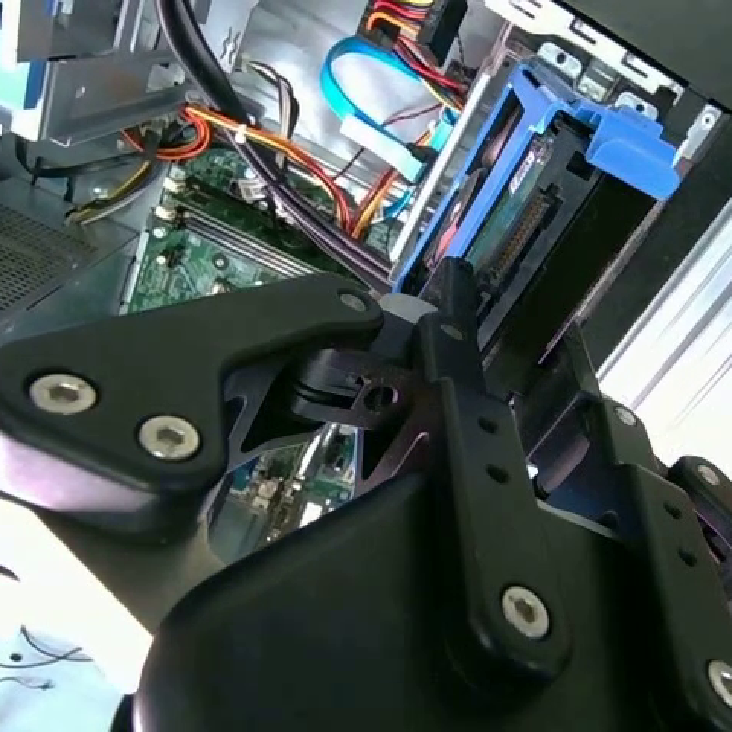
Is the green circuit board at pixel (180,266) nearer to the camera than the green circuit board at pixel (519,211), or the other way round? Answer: green circuit board at pixel (519,211)
